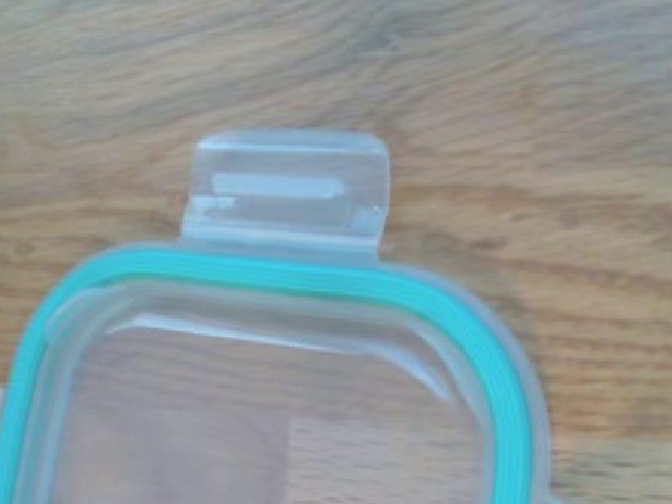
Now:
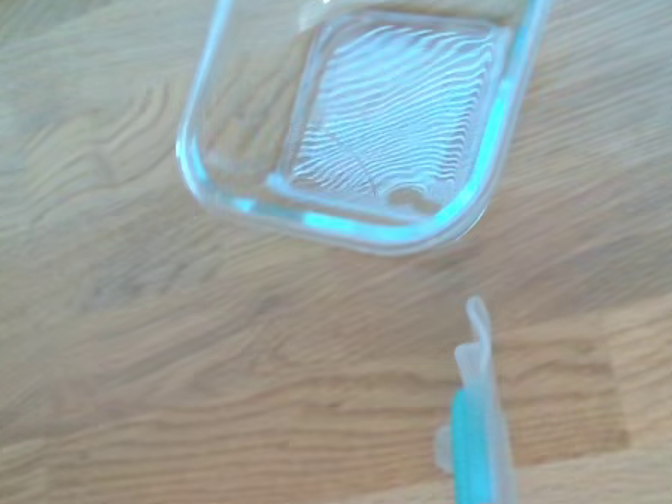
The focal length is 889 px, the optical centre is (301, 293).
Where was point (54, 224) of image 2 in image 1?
out of view
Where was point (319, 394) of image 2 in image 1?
[458, 221]
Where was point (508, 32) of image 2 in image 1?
out of view
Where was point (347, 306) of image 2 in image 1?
[557, 54]
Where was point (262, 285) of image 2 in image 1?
out of view
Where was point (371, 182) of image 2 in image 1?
out of view
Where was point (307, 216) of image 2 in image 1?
out of view
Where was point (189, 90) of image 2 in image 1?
out of view
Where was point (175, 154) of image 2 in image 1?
out of view
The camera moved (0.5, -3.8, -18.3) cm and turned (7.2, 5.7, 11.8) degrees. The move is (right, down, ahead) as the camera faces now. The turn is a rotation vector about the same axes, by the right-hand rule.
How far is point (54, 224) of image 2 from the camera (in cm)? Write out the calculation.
In image 1: out of view, so can't triangulate
Estimated depth ~ 43.9 cm
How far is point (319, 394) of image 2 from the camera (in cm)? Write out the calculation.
In image 1: (458, 221)
Lens distortion: small
Without the rotation = (458, 221) rotated by (-7.2, -5.7, -11.8) degrees = (362, 311)
Shift in y = 311 - 394 = -83 px
Pixels from centre = 311 - 293 = 18 px
Depth = (focal length * move down - pixels from centre * move ahead) / shift = (889 * (-3.8) - 18 * (-18.3)) / (-83) = (-3378.2 - (-329.4)) / (-83) = -3048.8 / (-83) = 36.7 cm
